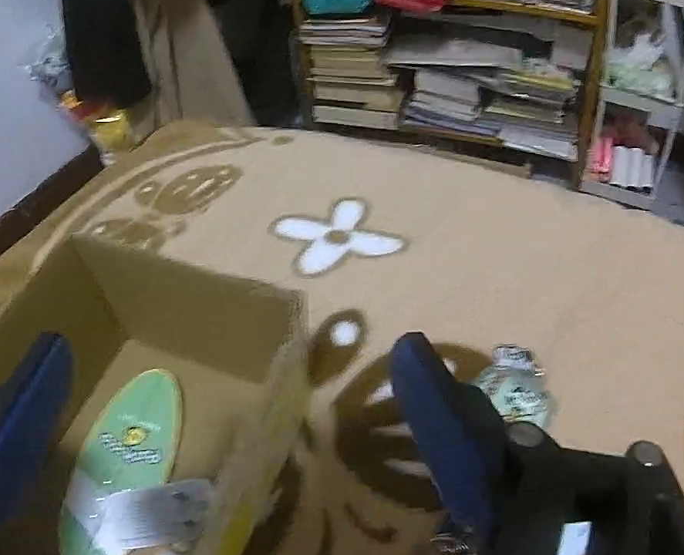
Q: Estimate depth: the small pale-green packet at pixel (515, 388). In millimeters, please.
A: 270
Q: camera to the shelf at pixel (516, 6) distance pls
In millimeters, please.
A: 811
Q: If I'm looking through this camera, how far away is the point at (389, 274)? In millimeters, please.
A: 368
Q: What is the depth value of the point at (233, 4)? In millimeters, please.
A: 992
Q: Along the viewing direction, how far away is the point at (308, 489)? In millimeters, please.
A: 262
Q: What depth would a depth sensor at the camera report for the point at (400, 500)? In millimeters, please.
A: 255
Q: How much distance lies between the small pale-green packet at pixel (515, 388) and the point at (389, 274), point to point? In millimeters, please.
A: 139
